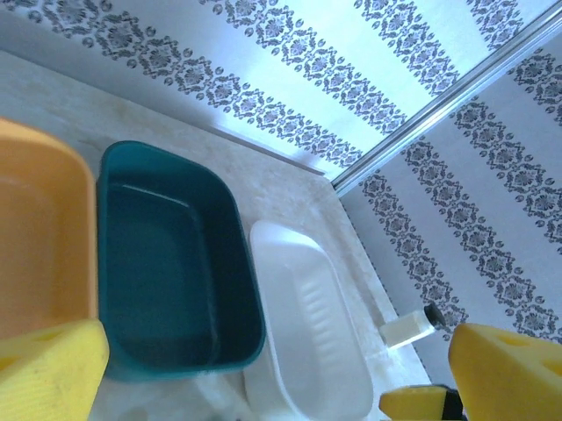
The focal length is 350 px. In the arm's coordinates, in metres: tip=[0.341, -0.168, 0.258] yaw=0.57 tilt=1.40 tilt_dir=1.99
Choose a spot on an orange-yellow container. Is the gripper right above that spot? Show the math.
Orange-yellow container: pixel (47, 188)
Going straight down, the gripper lands: below the picture
Offset right in the picture ≈ -0.091 m
Offset up in the picture ≈ 0.210 m
Picture right, in the arm's axes = (cos(yaw), sin(yaw)) = (cos(0.57), sin(0.57)) = (0.842, 0.540)
Picture up, in the arm's axes = (-sin(yaw), cos(yaw)) = (-0.540, 0.842)
Move = offset right × picture right + offset up × picture up = -0.091 × (0.842, 0.540) + 0.210 × (-0.540, 0.842) = (-0.190, 0.128) m
Goal = tip + move = (0.341, -0.168) + (-0.190, 0.128) = (0.151, -0.040) m
Distance to move = √((-0.190)² + 0.128²) = 0.229 m
Lined up (within 0.02 m)? 0.229 ≥ 0.02, so no
